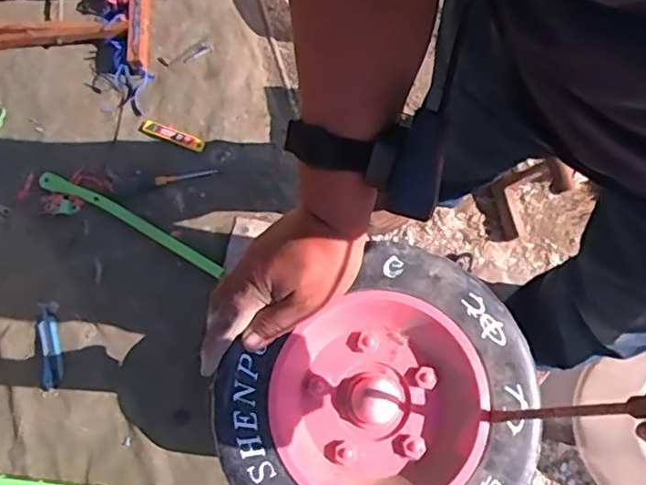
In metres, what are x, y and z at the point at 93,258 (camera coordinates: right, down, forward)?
(-0.451, 0.031, 1.176)

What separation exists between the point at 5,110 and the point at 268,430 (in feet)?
3.655

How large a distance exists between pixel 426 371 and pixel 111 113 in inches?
39.68

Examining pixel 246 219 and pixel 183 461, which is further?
pixel 246 219

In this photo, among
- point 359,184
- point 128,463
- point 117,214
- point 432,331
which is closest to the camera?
point 359,184

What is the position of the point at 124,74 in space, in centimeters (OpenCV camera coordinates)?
(-41.3, -34.9, 123.9)

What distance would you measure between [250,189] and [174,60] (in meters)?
0.323

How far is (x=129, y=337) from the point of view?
1172mm

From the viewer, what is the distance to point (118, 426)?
1.101 meters

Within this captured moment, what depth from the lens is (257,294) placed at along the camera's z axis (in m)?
0.422

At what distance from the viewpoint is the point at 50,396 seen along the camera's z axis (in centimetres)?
111.5

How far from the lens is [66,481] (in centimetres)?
108.0

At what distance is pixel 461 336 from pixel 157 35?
1.049m

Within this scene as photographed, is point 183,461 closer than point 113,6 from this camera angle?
Yes

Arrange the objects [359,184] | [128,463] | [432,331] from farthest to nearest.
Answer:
[128,463], [432,331], [359,184]

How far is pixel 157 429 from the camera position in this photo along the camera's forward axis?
1.108 m

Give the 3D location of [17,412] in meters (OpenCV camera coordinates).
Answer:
(-0.550, 0.306, 1.083)

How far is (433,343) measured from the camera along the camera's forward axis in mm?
479

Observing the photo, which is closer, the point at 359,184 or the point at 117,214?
the point at 359,184

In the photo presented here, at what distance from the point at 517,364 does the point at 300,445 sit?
17.5 cm

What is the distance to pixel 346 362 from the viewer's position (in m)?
0.489

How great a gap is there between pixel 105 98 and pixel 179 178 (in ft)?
0.796

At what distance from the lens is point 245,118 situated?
124.8 centimetres
